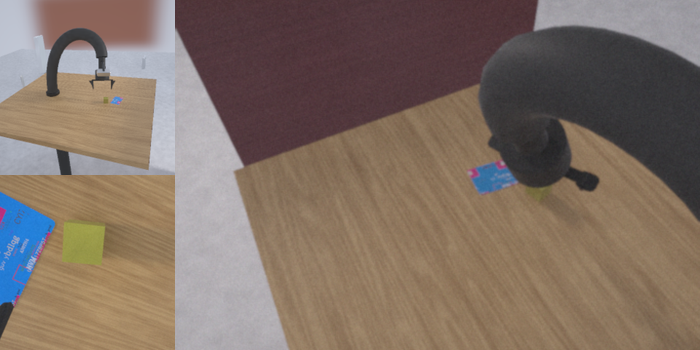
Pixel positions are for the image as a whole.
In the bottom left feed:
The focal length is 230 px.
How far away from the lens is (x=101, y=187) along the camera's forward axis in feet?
0.58

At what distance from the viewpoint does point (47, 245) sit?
0.624 ft

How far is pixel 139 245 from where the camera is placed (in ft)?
0.61

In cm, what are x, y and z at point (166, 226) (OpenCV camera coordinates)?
(6.6, -3.0, 18.0)

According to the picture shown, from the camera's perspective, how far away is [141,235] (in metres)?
0.18

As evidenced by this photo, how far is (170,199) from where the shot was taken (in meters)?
0.17

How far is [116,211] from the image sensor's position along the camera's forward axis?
0.18 metres

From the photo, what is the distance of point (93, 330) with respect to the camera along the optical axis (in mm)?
208

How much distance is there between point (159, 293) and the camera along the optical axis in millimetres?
195
